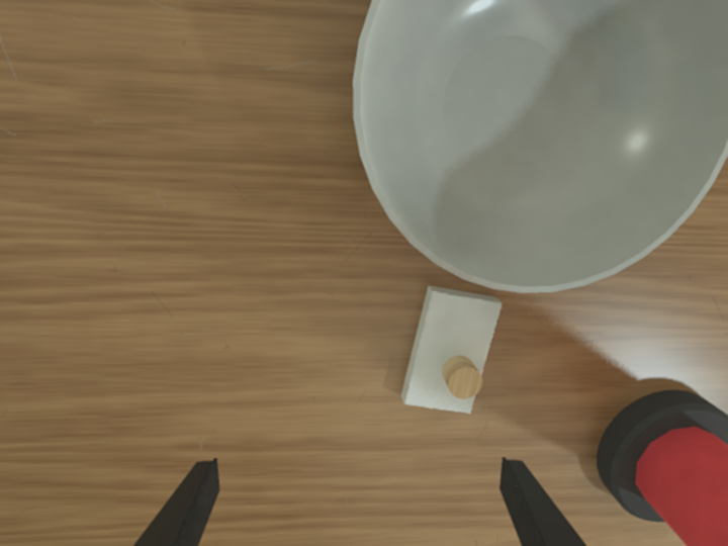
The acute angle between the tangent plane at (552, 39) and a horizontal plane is 11°.
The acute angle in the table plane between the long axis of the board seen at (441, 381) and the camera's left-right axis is 78°.
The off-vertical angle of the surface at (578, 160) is 55°.
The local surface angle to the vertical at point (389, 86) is 42°.
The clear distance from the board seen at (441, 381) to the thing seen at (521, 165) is 37 mm.
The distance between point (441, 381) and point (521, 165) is 133 mm.
